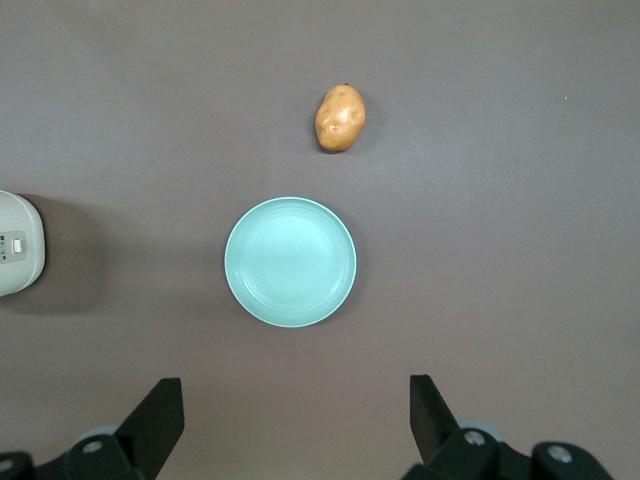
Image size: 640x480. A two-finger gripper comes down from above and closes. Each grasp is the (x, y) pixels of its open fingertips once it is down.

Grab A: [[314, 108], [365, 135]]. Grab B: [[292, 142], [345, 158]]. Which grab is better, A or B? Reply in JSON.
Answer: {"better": "A", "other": "slips"}

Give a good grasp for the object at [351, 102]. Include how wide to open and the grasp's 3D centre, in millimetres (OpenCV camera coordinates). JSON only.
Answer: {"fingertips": [[313, 106], [367, 133]], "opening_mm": 86, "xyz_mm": [23, -170, 545]}

